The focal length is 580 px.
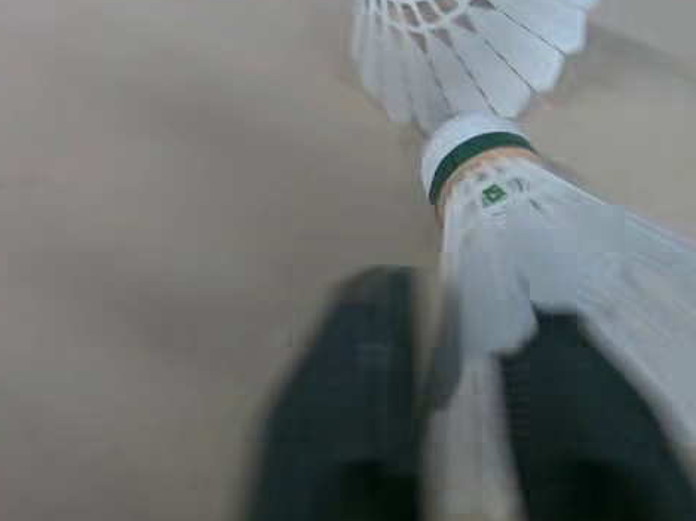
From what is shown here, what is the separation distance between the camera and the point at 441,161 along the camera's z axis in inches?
4.82

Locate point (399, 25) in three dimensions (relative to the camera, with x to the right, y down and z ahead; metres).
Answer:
(0.015, -0.068, 0.165)

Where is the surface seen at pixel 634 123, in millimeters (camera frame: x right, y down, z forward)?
(83, -40, 162)

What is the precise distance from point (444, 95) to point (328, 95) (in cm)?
3.2

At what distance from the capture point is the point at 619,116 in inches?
6.45

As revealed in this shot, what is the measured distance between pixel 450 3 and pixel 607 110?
56 millimetres

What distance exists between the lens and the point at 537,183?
0.366 ft

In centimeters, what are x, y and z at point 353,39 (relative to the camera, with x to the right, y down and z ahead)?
(0.2, -6.7, 17.3)

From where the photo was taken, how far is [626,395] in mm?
64

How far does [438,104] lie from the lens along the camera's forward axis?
15.3cm

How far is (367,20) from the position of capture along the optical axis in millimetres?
173

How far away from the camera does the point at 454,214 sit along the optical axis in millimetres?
112

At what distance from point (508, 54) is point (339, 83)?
0.05 metres

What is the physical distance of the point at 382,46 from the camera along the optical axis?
0.17 meters

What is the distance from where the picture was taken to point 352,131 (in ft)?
0.51
